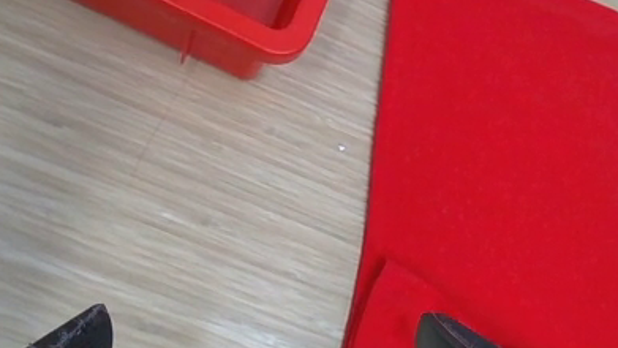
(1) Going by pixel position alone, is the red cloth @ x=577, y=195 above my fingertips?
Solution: Yes.
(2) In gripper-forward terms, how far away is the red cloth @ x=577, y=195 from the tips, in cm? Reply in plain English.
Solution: Looking down the gripper's axis, the fingertips are behind the red cloth @ x=577, y=195 by 21.9 centimeters.
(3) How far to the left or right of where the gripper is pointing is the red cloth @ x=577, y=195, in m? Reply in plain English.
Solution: The lateral move that lines the hand up with the red cloth @ x=577, y=195 is 0.210 meters right.
